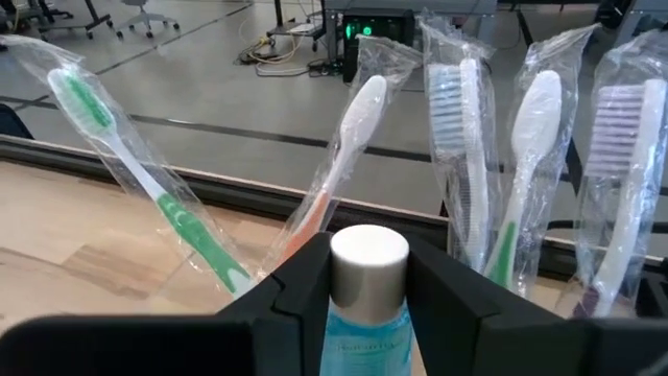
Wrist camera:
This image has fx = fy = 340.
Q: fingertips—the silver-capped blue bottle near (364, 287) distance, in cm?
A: 2.3 centimetres
